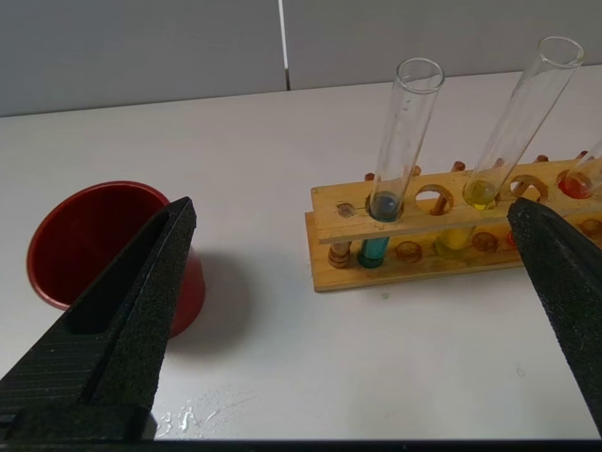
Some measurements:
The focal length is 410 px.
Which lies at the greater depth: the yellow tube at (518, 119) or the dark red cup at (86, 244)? It's the dark red cup.
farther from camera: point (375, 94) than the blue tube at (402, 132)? Yep.
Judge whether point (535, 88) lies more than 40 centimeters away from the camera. Nope.
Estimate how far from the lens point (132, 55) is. It's 36.8 centimeters away.
